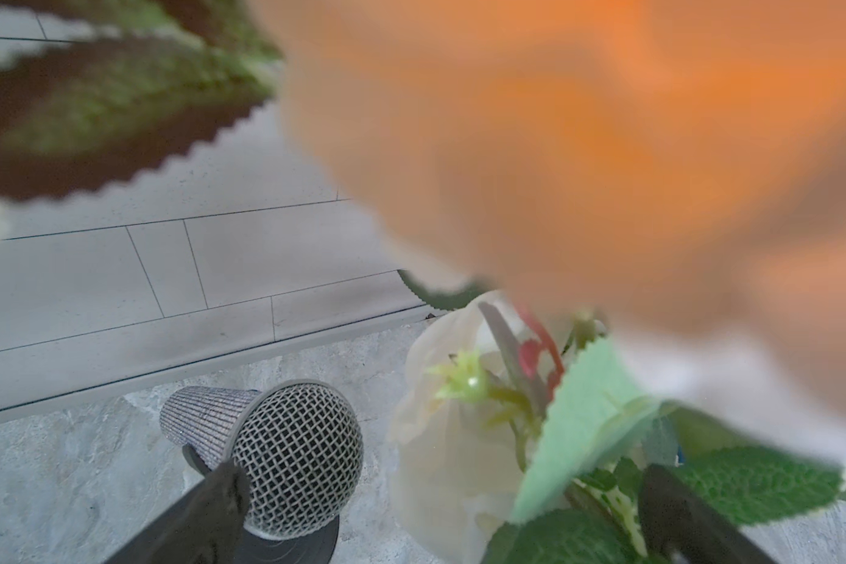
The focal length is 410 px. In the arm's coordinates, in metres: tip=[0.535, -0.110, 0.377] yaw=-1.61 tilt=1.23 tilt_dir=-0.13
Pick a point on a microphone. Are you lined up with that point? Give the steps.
Microphone: at (297, 458)
Going straight down, the gripper lands: below the image
Gap right in the image ≈ -0.037 m
Gap up in the image ≈ 0.018 m
Image right, in the arm's axes = (cos(yaw), sin(yaw)) = (cos(-1.61), sin(-1.61)) = (-0.039, -0.999)
Image up, in the arm's axes = (-sin(yaw), cos(yaw)) = (0.999, -0.039)
Move = gap right × image right + gap up × image up = -0.037 × (-0.039, -0.999) + 0.018 × (0.999, -0.039) = (0.019, 0.036) m
Target = tip + move = (0.535, -0.110) + (0.019, 0.036) = (0.554, -0.074) m
Length of the move = √(0.019² + 0.036²) = 0.041 m
Lined up (within 0.02 m)? 0.041 ≥ 0.02, so no
